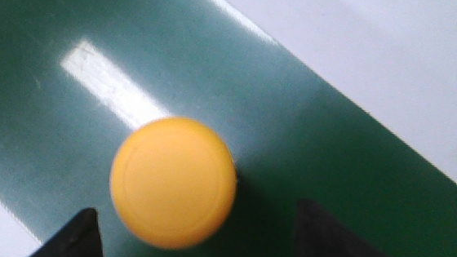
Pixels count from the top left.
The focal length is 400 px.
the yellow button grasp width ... 3.9 centimeters
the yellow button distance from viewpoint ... 12.0 centimeters
